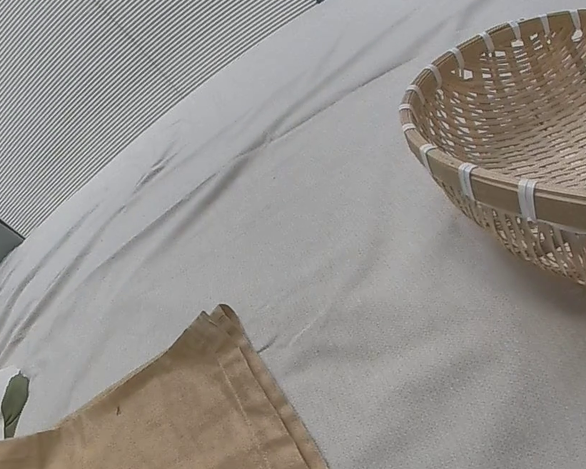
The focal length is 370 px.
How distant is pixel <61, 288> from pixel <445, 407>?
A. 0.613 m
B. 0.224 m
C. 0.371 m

A.

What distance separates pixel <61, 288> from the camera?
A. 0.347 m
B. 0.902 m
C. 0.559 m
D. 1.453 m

C.

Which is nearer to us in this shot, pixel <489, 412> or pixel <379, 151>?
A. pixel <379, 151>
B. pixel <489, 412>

B.

